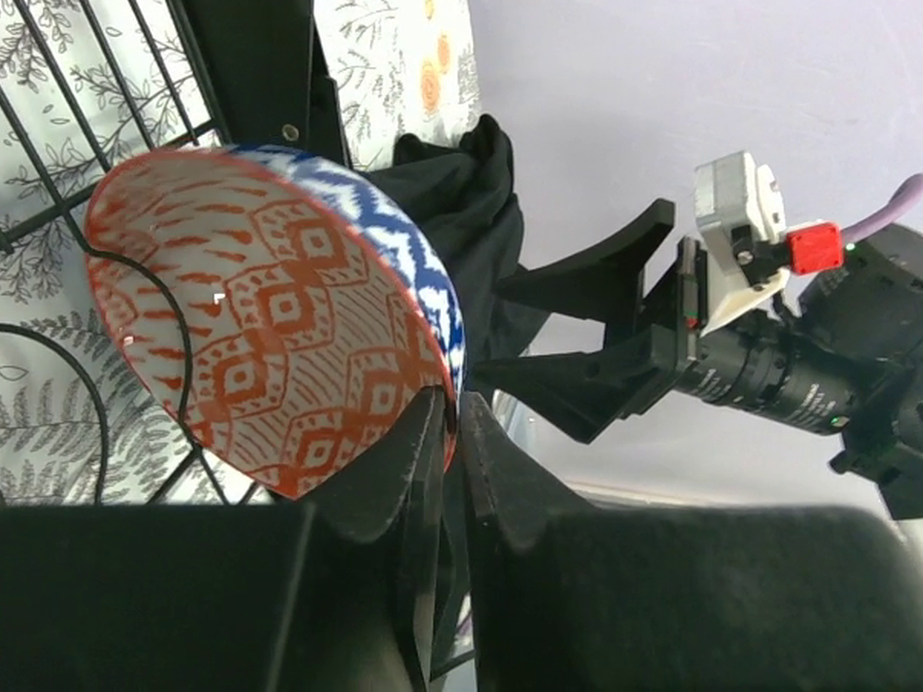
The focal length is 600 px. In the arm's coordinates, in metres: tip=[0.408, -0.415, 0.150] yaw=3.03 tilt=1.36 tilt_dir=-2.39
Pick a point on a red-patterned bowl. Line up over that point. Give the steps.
Red-patterned bowl: pixel (317, 300)
Where the gripper would land: (86, 381)
Gap right in the image ≈ 0.003 m
Gap up in the image ≈ 0.025 m
Image right, in the arm's axes = (cos(yaw), sin(yaw)) = (cos(3.03), sin(3.03)) = (-0.994, 0.111)
Image up, in the arm's axes = (-sin(yaw), cos(yaw)) = (-0.111, -0.994)
Move = gap right × image right + gap up × image up = 0.003 × (-0.994, 0.111) + 0.025 × (-0.111, -0.994) = (-0.006, -0.025) m
Goal = tip + move = (0.408, -0.415) + (-0.006, -0.025) = (0.402, -0.440) m
Length of the move = √((-0.006)² + (-0.025)²) = 0.026 m
Lined up already (within 0.02 m)? 0.026 ≥ 0.02, so no
